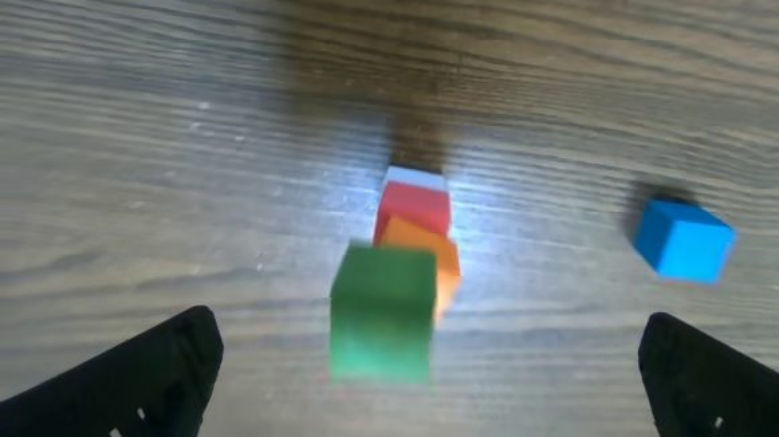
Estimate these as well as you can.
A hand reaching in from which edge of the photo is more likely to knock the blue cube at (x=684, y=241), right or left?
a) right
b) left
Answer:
a
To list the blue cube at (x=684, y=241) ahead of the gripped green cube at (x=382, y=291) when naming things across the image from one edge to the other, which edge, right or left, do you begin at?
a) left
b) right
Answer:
b
